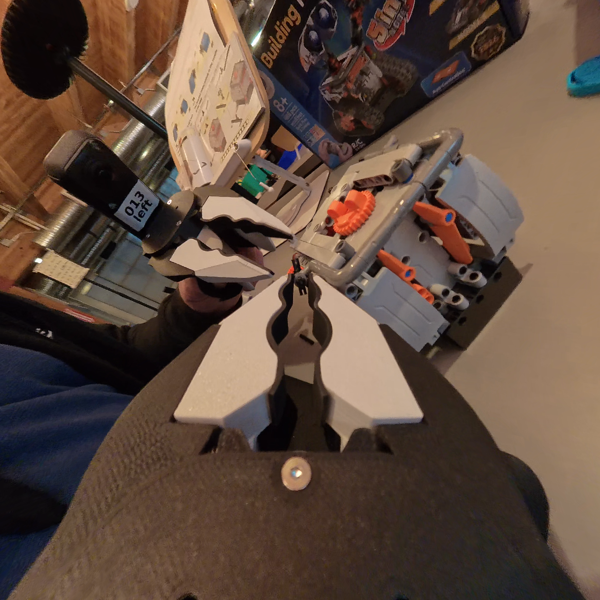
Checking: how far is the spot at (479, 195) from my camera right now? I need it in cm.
approximately 12.4 centimeters
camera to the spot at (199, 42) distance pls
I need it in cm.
approximately 43.8 centimeters
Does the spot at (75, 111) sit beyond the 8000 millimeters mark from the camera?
nope
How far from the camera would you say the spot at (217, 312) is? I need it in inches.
approximately 12.7 inches
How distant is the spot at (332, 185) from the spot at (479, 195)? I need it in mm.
approximately 405 millimeters
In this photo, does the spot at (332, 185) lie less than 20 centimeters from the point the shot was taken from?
nope
